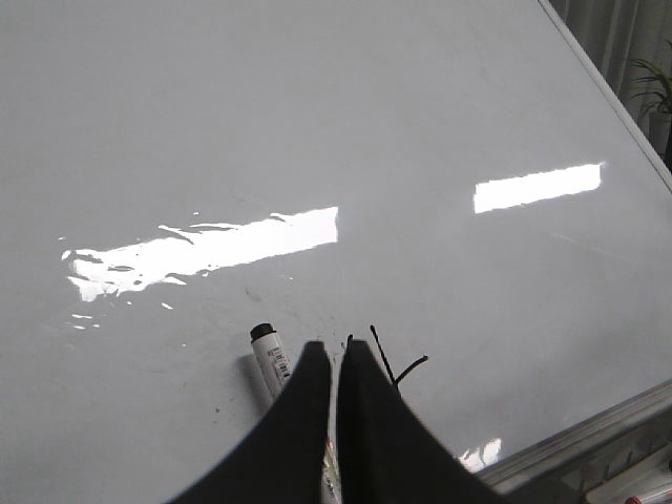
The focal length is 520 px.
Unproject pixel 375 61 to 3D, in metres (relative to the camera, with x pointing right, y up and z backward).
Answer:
(0.036, 0.157, -0.480)

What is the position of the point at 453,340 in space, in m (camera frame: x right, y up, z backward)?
(0.084, -0.079, -0.372)

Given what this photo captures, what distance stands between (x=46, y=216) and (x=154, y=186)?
0.065 meters

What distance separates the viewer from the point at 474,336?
38.1cm

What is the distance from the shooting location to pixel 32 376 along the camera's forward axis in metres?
0.268

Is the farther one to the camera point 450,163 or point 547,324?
point 450,163

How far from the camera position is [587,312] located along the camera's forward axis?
435 mm

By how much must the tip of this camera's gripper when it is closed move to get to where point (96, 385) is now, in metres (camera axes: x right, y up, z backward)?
(-0.127, -0.049, -0.160)

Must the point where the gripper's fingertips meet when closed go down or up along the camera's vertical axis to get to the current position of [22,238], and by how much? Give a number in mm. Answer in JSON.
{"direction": "up", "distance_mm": 29}

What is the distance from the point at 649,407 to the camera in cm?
41.6

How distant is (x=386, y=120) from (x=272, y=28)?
0.125 meters

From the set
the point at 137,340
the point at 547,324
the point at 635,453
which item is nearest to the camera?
the point at 137,340

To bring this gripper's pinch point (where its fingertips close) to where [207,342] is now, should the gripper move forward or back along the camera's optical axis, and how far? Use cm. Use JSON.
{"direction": "forward", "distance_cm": 19.2}

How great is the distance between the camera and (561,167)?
51.4 cm

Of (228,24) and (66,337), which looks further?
(228,24)

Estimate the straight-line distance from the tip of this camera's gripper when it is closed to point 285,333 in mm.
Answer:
217

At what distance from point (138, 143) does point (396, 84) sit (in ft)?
0.785

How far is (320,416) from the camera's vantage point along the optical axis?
8.2cm

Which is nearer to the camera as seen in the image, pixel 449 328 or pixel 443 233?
pixel 449 328

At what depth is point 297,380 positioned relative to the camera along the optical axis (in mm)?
93

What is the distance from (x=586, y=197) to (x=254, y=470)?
511 millimetres

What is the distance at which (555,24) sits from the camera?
0.641 m

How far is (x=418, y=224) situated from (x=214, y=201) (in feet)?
0.527

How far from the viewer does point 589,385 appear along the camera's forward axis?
1.310 feet

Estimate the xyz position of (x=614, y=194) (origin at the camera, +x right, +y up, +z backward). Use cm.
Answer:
(28.0, 3.7, -52.6)

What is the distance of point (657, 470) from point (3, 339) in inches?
25.48

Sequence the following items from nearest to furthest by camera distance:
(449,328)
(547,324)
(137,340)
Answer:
(137,340)
(449,328)
(547,324)
